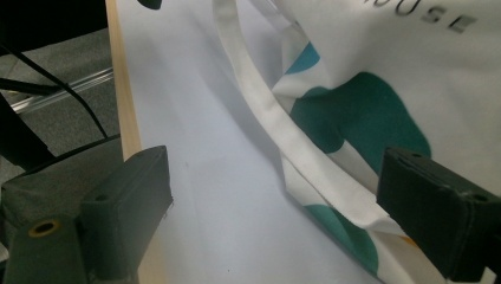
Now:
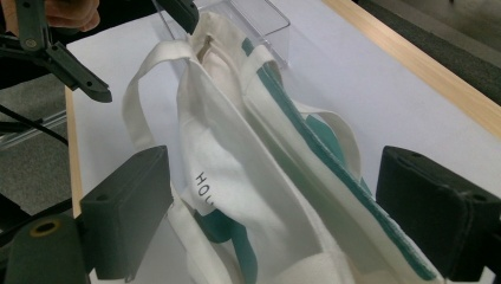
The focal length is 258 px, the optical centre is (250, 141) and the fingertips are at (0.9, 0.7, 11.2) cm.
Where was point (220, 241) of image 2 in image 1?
[329, 152]
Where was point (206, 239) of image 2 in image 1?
[312, 144]
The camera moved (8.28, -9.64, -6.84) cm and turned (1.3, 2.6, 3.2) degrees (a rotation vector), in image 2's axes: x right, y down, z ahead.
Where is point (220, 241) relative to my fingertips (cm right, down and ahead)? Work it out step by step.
In image 1: (329, 152)
Lens distortion: small
Without the rotation = (329, 152) rotated by (-1.3, -2.6, -3.2) degrees = (317, 154)
Disparity in x = 317 - 220 = 97 px
Pixels from centre = 317 - 250 = 67 px
Depth = (focal length * move right - pixels from centre * move ahead) / disparity = (258 * 8.28 - 67 * (-6.84)) / 97 = (2136.24 - (-458.28)) / 97 = 2594.52 / 97 = 26.7 cm
Right of the camera = (x - centre x) * depth / focal length = (220 - 250) * 26.7 / 258 = -3.1 cm
Down from the camera = (y - centre y) * depth / focal length = (241 - 141) * 26.7 / 258 = 10.3 cm
Offset = (right, down, depth) - fingertips = (-3.1, 10.3, 26.7) - (0.9, 0.7, 11.2) = (-4.0, 9.6, 15.5) cm
Would the fingertips close on that exact spot? no
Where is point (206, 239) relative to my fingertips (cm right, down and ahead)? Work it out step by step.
In image 1: (312, 144)
Lens distortion: small
Without the rotation = (312, 144) rotated by (-1.3, -2.6, -3.2) degrees = (300, 147)
Disparity in x = 300 - 206 = 94 px
Pixels from centre = 300 - 250 = 50 px
Depth = (focal length * move right - pixels from centre * move ahead) / disparity = (258 * 8.28 - 50 * (-6.84)) / 94 = (2136.24 - (-342)) / 94 = 2478.24 / 94 = 26.4 cm
Right of the camera = (x - centre x) * depth / focal length = (206 - 250) * 26.4 / 258 = -4.5 cm
Down from the camera = (y - centre y) * depth / focal length = (239 - 141) * 26.4 / 258 = 10.0 cm
Offset = (right, down, depth) - fingertips = (-4.5, 10.0, 26.4) - (0.9, 0.7, 11.2) = (-5.4, 9.3, 15.2) cm
Would the fingertips close on that exact spot? no
